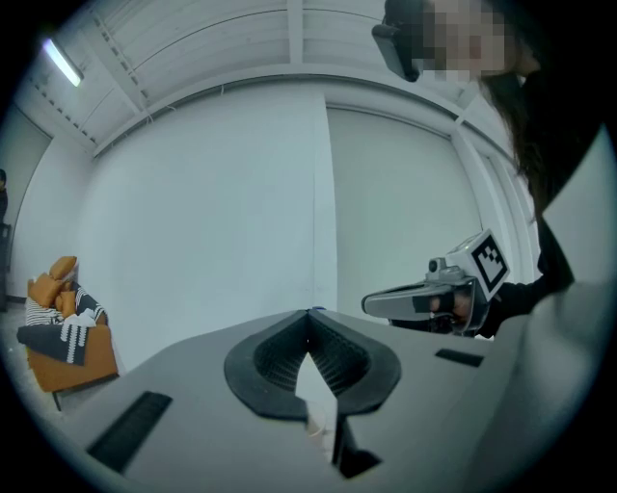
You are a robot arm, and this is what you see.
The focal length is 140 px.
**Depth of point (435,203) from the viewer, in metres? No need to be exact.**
It's roughly 0.87 m from the lens.

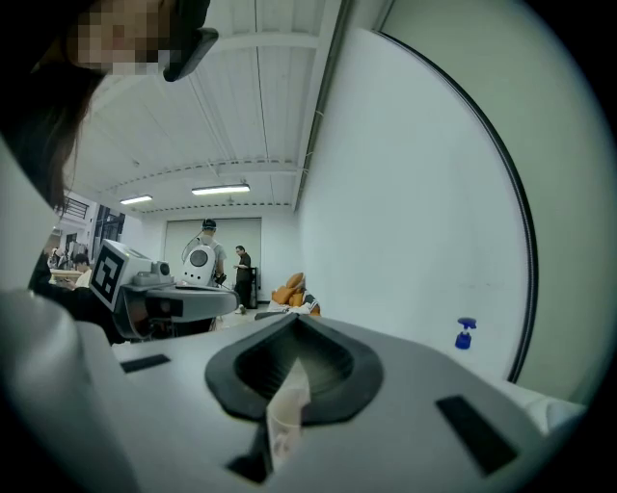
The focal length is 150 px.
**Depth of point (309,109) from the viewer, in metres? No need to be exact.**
It's roughly 1.24 m from the lens.

